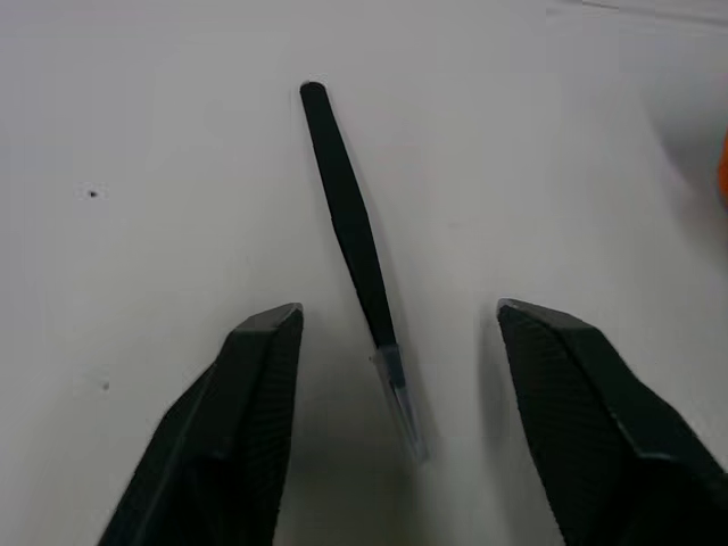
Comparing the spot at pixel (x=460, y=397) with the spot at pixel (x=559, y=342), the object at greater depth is the spot at pixel (x=460, y=397).
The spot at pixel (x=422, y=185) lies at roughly 0.136 metres from the camera.
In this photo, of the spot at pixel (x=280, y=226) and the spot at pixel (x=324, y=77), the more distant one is the spot at pixel (x=324, y=77).
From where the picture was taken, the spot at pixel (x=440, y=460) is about 0.095 metres away.
